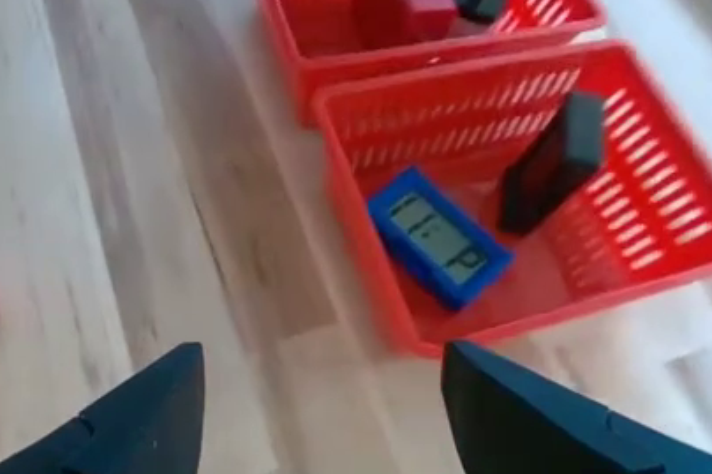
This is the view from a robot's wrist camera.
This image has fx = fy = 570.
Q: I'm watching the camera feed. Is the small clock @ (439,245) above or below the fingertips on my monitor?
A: The small clock @ (439,245) appears above the fingertips in the image.
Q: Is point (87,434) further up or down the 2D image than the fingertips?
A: In the 2D image, point (87,434) appears further down.
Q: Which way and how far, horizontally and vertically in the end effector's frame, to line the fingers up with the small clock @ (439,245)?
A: Go 5.9 centimetres right and 2.6 centimetres down.
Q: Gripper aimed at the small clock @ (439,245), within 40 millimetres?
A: Nope.
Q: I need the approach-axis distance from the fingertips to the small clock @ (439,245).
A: 14.2 centimetres along the approach axis.
